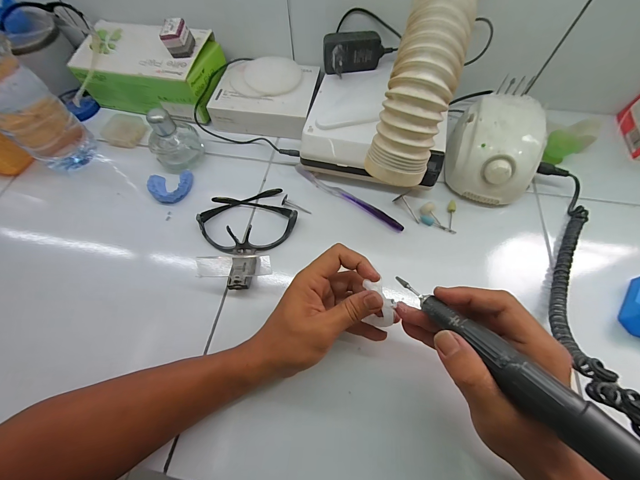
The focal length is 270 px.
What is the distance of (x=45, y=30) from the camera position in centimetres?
49.2

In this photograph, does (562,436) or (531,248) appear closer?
(562,436)

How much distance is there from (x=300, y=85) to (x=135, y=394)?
1.547ft

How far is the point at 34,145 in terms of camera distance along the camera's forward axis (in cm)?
40.8

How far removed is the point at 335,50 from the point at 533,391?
452 mm

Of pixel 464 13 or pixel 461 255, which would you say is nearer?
pixel 464 13

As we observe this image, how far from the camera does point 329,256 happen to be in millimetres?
263

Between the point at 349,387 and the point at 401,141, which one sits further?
the point at 349,387

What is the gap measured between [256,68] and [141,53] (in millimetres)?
182

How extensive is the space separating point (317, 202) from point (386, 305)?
0.197m

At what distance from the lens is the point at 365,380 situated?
294 mm

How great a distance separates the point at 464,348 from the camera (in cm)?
19.5

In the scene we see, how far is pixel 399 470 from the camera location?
264 mm

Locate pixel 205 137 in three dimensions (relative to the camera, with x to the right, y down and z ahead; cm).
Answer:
(-18.8, -16.8, 44.3)

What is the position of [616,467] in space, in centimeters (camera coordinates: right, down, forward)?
(16.1, 12.4, 14.7)

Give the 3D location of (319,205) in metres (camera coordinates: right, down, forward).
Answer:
(-0.001, -0.050, 0.394)

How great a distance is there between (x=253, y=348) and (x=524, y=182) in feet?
1.280

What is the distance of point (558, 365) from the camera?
0.607 ft

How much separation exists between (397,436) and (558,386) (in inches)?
6.62

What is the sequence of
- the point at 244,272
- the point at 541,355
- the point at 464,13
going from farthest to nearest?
the point at 244,272, the point at 464,13, the point at 541,355

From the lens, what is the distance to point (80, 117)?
48.2 cm

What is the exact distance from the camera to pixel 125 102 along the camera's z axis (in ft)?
1.624

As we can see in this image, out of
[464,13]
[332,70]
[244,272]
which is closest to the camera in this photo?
[464,13]
